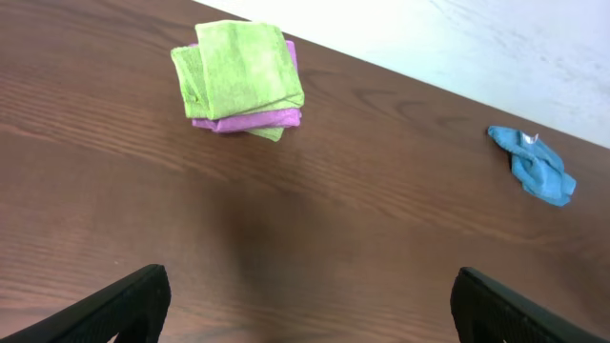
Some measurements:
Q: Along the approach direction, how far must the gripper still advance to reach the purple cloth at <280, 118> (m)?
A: Roughly 0.362 meters.
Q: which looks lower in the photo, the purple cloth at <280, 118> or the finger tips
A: The finger tips are lower in the photo.
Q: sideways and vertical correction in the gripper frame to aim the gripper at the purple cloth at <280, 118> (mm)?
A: Go 38 millimeters to the left and 55 millimeters down.
